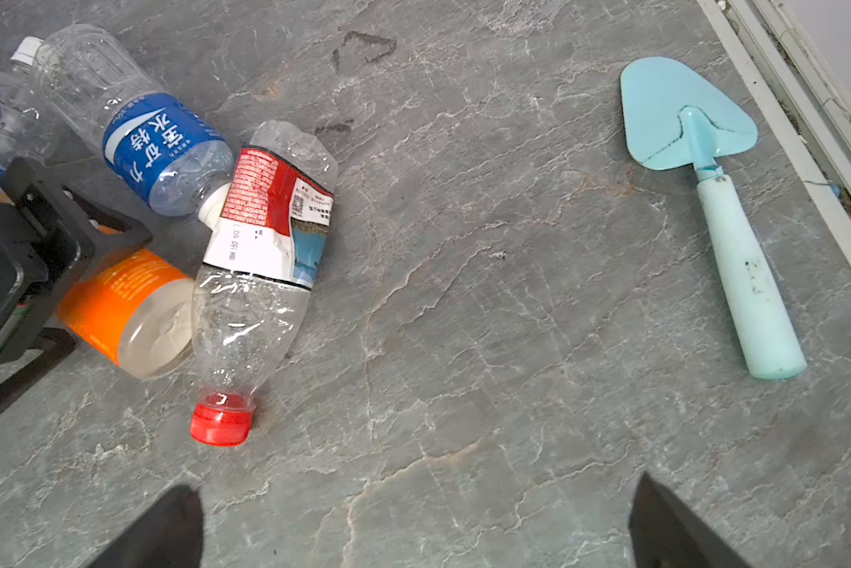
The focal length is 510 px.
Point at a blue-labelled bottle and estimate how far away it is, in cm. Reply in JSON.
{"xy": [155, 142], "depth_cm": 30.6}
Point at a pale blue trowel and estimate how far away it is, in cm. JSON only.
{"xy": [686, 123], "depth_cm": 29.1}
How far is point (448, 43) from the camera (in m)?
0.37
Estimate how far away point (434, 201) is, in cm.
33.0
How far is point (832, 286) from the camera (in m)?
0.28
